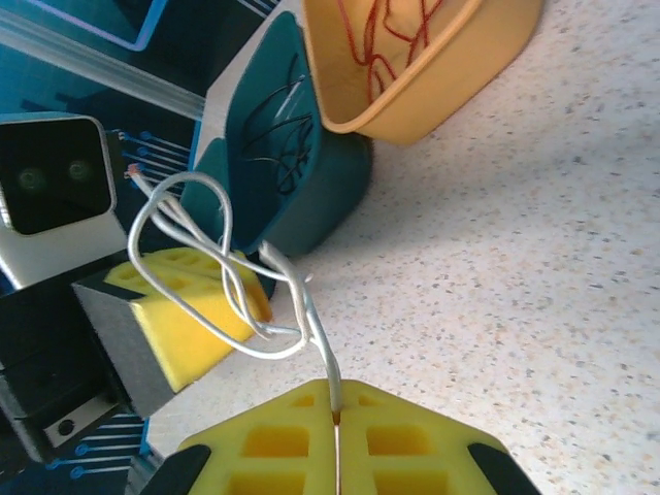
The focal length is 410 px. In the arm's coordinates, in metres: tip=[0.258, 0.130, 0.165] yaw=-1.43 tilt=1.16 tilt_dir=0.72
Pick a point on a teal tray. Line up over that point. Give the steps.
Teal tray: at (340, 196)
Going straight down, the gripper lands at: (609, 411)
Error right in the image ~ -0.144 m
Error up in the image ~ 0.171 m
Image right, in the arm's axes = (cos(yaw), sin(yaw)) = (cos(-1.43), sin(-1.43)) = (0.140, -0.990)
Image up, in the arm's axes = (-sin(yaw), cos(yaw)) = (0.990, 0.140)
Move = error right * image right + error up * image up = -0.144 * (0.140, -0.990) + 0.171 * (0.990, 0.140) = (0.149, 0.166) m
New position = tip + move = (0.258, 0.130) + (0.149, 0.166) = (0.407, 0.296) m
Distance to move = sqrt(0.149**2 + 0.166**2) = 0.223 m
Lined up to begin with (within 0.02 m)? 0.223 >= 0.02, so no
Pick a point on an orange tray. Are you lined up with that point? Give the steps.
Orange tray: at (444, 97)
Going straight down, the gripper lands at: (609, 411)
Error right in the image ~ -0.035 m
Error up in the image ~ 0.193 m
Image right, in the arm's axes = (cos(yaw), sin(yaw)) = (cos(-1.43), sin(-1.43)) = (0.140, -0.990)
Image up, in the arm's axes = (-sin(yaw), cos(yaw)) = (0.990, 0.140)
Move = error right * image right + error up * image up = -0.035 * (0.140, -0.990) + 0.193 * (0.990, 0.140) = (0.186, 0.062) m
New position = tip + move = (0.258, 0.130) + (0.186, 0.062) = (0.444, 0.192) m
Distance to move = sqrt(0.186**2 + 0.062**2) = 0.196 m
Lined up (within 0.02 m)? 0.196 >= 0.02, so no
